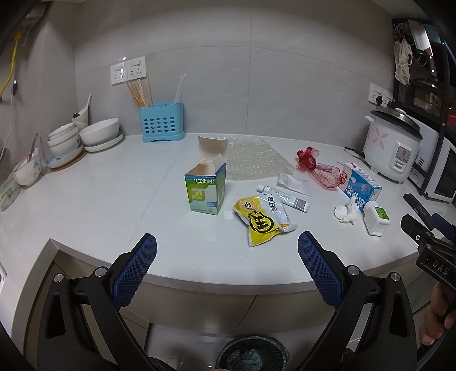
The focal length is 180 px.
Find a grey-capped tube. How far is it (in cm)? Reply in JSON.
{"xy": [285, 196], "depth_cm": 31.9}
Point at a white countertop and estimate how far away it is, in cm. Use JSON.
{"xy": [113, 199], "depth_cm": 31.5}
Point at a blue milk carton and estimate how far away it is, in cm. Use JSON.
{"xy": [360, 187], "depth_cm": 30.0}
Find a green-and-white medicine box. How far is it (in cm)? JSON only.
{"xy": [205, 187], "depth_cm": 26.4}
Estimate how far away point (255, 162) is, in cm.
45.5
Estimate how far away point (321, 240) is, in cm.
24.6
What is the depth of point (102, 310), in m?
0.039
